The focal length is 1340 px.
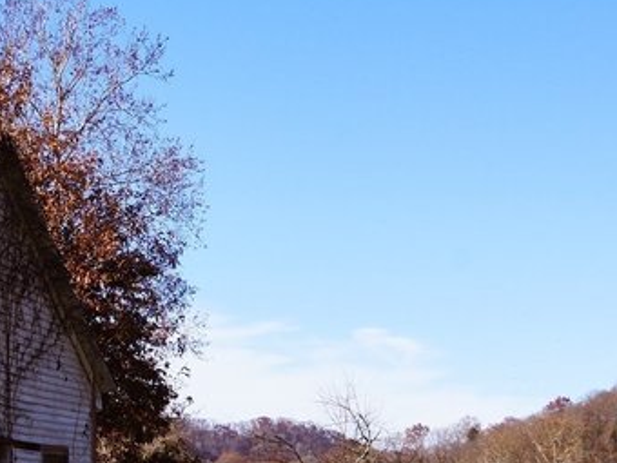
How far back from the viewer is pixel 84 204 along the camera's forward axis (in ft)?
78.8

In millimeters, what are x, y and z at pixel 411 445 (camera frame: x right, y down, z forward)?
(3704, 7738, 48253)

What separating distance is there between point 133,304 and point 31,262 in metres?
8.72

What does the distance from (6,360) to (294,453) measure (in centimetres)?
2522

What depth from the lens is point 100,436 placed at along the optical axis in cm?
2435

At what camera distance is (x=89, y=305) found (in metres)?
23.3

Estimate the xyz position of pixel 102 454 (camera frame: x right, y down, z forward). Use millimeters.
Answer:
(-3794, 4108, 24437)

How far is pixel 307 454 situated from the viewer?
143 feet

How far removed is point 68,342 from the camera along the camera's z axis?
55.1ft

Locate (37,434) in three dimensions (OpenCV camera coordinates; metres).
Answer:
(-3.23, 2.41, 15.77)

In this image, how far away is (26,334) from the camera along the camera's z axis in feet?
51.4

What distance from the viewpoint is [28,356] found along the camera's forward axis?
15650 millimetres

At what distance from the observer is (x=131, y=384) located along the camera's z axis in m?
24.4

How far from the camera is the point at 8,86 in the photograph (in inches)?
995

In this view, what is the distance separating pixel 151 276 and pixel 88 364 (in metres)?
7.71

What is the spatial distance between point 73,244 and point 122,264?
3.71 feet
